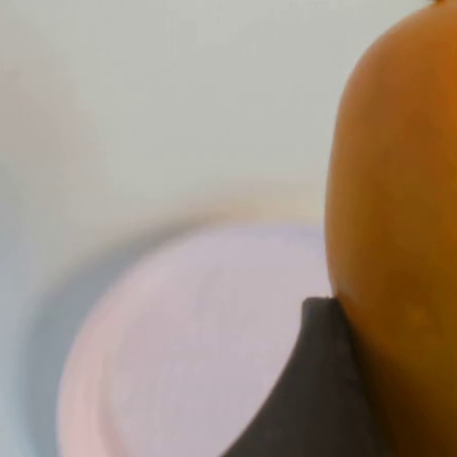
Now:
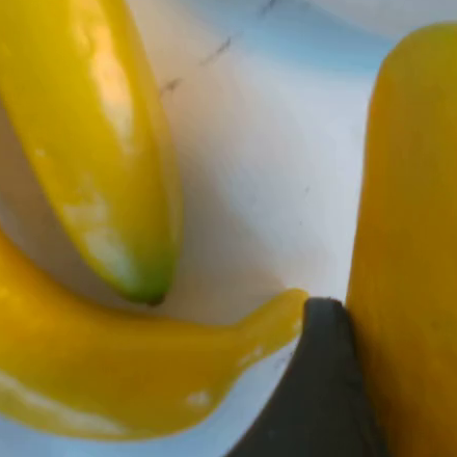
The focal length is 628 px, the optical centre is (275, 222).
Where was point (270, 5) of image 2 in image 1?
out of view
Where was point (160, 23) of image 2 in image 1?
out of view
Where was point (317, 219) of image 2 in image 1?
out of view
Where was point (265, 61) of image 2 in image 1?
out of view
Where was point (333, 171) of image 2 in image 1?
out of view
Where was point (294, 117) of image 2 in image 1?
out of view
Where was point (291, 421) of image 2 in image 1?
on the gripper
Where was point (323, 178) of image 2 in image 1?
out of view
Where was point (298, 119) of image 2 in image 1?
out of view
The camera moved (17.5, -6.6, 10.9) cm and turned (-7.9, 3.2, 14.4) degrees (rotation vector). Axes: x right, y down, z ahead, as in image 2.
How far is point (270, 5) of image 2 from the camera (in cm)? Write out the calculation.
Match in image 1: out of view, so can't triangulate
Depth ≈ 17.8 cm
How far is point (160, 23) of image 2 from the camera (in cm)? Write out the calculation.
Match in image 1: out of view, so can't triangulate
Depth ≈ 17.6 cm
